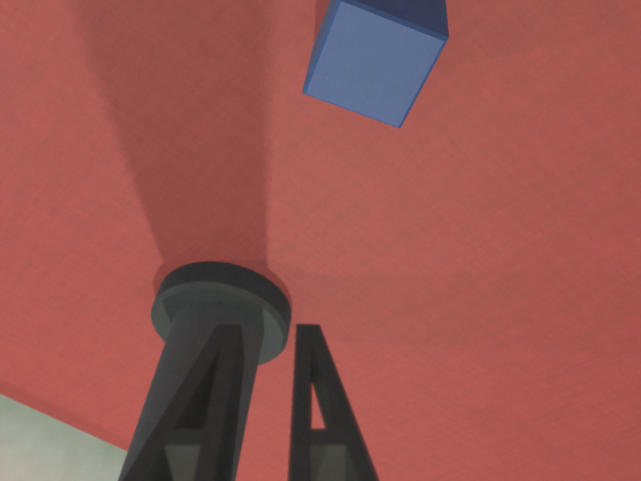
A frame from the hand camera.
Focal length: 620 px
How far forward is the block at (376, 55), measured from the fingertips along where the gripper points?
(A) 0.286 m
(B) 0.147 m
B
What side-to-side motion aligns the claw with the block at (376, 55)?
(A) 0.030 m to the left
(B) 0.030 m to the right
B
need to line the fingers up with the spot at (444, 104), which way, left or right?
(A) right
(B) left
A
In this wrist-cam shot, is the spot at (570, 400) on the left or the right side of the fingers?
(A) left
(B) right
B
How far ahead of the fingertips, along the approach axis, is the spot at (444, 104)?
(A) 0.102 m
(B) 0.358 m
(C) 0.055 m
(D) 0.191 m
D
How far must I push the gripper forward so the fingertips line up with the spot at (570, 400)?
(A) 0.209 m
(B) 0.452 m
(C) 0.096 m
(D) 0.979 m
A
